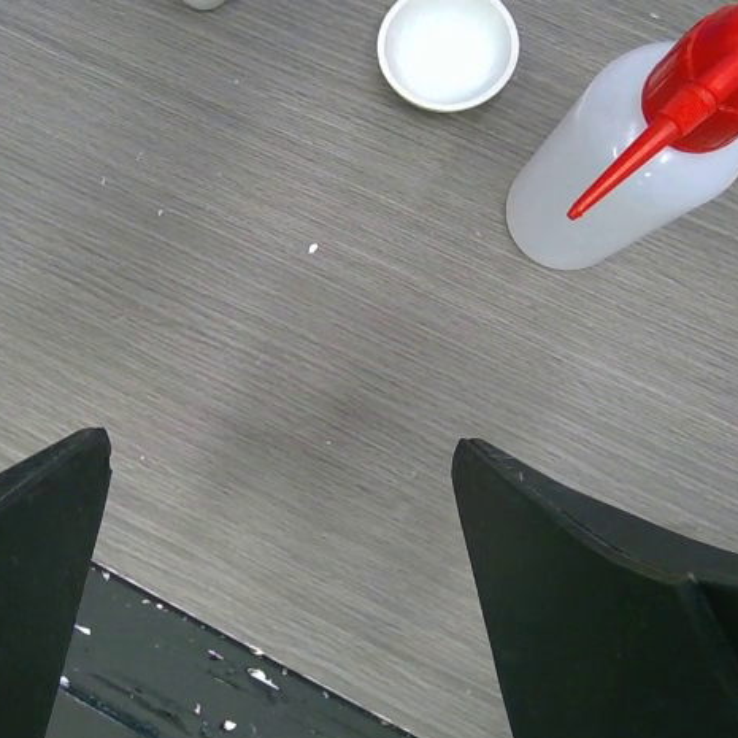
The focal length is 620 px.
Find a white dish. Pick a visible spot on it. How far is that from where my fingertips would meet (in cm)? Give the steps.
Where the fingertips would meet: pixel (278, 455), depth ≈ 14.9 cm
White dish: pixel (448, 51), depth ≈ 30.1 cm
Ahead = object depth - fingertip depth = 30.1 - 14.9 = 15.2 cm
Right of the fingertips ≈ 8.0 cm
Down from the fingertips ≈ -17.8 cm
Straight-line distance = √(ahead² + right² + down²) = √(15.2² + 8.0² + (-17.8)²) = 24.7 cm
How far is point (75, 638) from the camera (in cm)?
30.9
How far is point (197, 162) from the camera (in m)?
0.32
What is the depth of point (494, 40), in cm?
29.4
